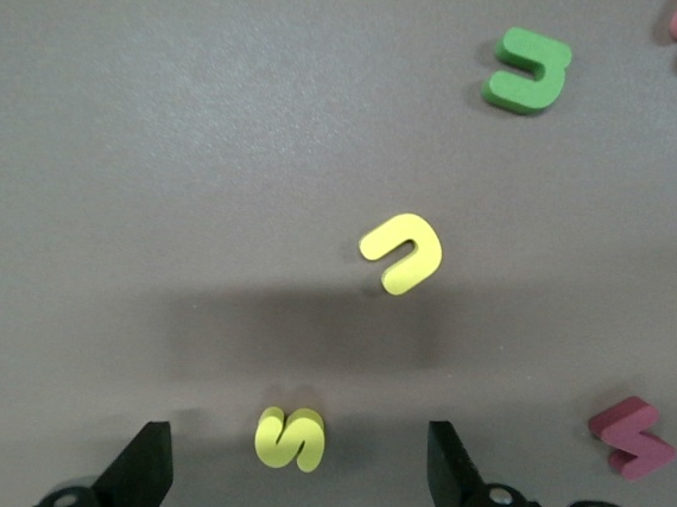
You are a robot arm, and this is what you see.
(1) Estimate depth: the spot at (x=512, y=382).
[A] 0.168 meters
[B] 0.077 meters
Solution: A
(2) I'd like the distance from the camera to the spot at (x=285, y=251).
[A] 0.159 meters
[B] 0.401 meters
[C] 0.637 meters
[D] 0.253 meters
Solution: A
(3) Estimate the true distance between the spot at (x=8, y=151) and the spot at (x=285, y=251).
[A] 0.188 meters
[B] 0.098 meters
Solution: B
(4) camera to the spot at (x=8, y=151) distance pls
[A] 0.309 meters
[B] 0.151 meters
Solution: B
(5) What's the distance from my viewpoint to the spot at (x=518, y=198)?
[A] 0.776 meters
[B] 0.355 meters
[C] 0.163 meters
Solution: C
